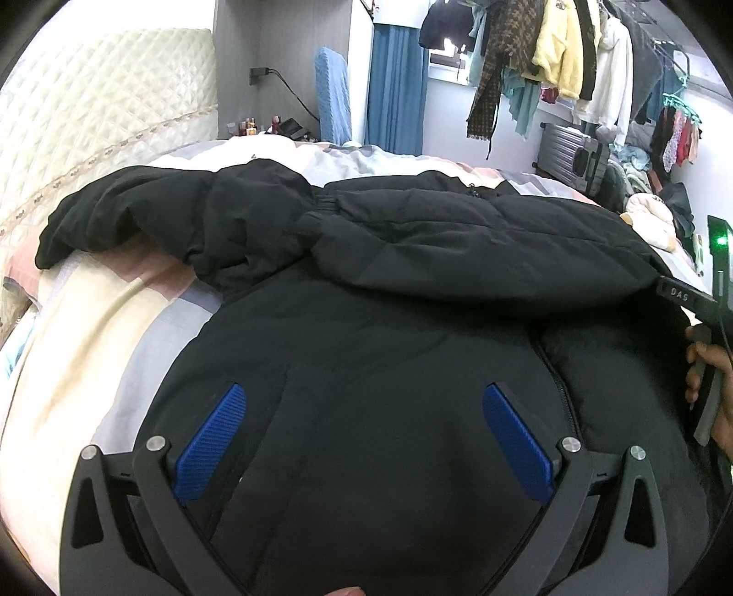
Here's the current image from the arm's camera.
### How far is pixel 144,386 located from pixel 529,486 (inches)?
Roughly 9.7 inches.

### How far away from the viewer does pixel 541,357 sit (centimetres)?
Approximately 19.5 centimetres.

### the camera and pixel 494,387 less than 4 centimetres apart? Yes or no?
no

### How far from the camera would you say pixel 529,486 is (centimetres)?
About 6.2 centimetres from the camera.

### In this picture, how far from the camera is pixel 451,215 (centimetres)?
23.0 centimetres from the camera.

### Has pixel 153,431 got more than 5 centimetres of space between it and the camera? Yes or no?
yes

